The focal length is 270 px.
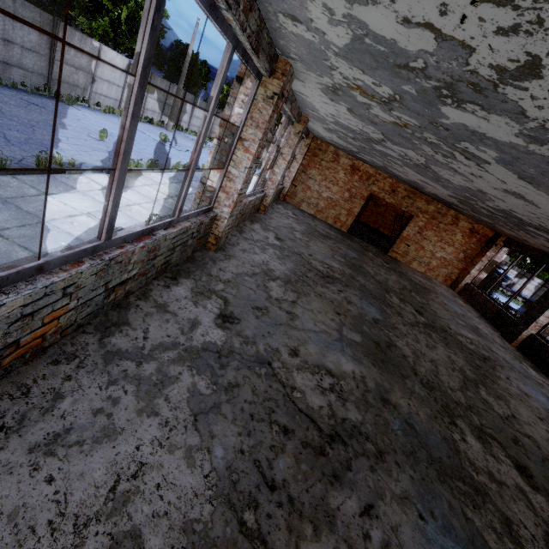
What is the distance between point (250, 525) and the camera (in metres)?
1.85

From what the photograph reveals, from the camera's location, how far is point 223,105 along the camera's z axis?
36.5 m

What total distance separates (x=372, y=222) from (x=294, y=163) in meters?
11.9

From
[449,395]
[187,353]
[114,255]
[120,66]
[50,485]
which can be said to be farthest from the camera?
[120,66]

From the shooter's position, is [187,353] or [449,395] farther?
[449,395]

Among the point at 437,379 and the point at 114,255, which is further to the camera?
the point at 437,379

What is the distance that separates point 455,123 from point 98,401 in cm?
434

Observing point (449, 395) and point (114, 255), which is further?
point (449, 395)

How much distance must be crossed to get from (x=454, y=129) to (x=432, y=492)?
3946mm

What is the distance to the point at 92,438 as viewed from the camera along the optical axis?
187cm

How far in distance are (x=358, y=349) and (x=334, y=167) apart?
10.8m

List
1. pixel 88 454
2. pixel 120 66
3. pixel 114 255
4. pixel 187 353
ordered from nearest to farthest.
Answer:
pixel 88 454, pixel 114 255, pixel 187 353, pixel 120 66

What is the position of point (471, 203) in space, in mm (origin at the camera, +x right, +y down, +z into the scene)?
(5822, -2093, 8117)

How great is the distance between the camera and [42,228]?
545 cm

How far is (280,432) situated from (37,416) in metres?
1.87

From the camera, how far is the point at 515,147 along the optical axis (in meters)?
2.83

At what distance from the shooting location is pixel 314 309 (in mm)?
5035

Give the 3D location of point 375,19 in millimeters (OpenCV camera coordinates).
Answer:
(723, -1830, 1969)

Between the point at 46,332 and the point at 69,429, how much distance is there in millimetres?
758

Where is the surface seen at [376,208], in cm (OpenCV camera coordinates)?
(809, -529, 2184)

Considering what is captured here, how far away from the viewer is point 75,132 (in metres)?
11.9

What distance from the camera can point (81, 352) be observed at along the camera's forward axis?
236 centimetres

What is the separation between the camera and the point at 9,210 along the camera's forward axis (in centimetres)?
546
